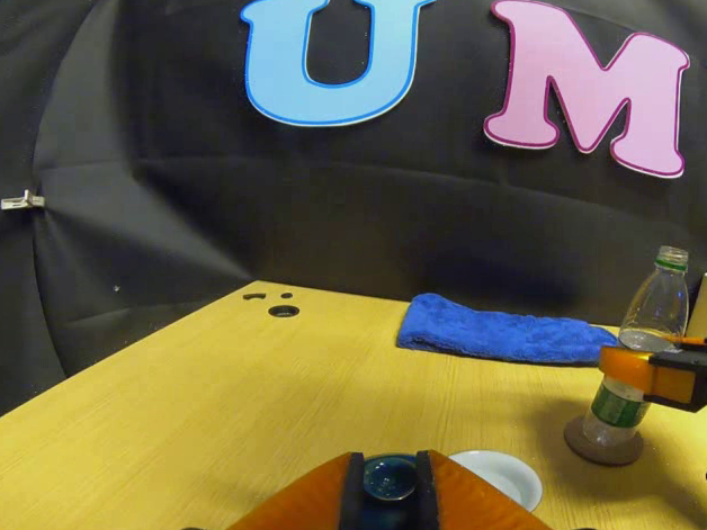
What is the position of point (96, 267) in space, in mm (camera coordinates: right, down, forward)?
(-577, -7, 649)

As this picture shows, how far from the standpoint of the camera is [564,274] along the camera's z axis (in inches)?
21.71

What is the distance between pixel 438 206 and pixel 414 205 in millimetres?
40

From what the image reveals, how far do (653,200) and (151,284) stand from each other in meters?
1.029

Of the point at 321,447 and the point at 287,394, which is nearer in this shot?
the point at 321,447

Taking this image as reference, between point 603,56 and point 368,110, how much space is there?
0.421 m

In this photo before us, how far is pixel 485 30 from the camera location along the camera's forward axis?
430 millimetres

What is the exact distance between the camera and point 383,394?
1.253 ft

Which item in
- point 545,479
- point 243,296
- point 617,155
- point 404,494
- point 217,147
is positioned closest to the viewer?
point 404,494

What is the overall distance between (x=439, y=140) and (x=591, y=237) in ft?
1.050

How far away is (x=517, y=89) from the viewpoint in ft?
1.496

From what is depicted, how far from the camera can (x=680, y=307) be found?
20.6cm

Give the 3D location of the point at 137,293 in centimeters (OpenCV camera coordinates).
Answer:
(-49.7, 6.4, 71.2)

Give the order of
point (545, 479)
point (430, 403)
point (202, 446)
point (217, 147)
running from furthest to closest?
point (217, 147), point (430, 403), point (202, 446), point (545, 479)

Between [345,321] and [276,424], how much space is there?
0.294 meters

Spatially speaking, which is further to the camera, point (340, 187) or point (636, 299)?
point (340, 187)

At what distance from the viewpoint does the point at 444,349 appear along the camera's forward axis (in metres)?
0.491

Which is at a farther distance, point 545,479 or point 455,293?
point 455,293

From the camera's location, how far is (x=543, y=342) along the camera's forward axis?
47.5 cm

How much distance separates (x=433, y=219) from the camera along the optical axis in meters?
0.585

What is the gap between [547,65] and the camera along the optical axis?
1.385 feet

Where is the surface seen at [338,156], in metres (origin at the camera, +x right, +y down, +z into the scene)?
(-0.028, -0.209, 0.582)

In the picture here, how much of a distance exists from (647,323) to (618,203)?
364 millimetres
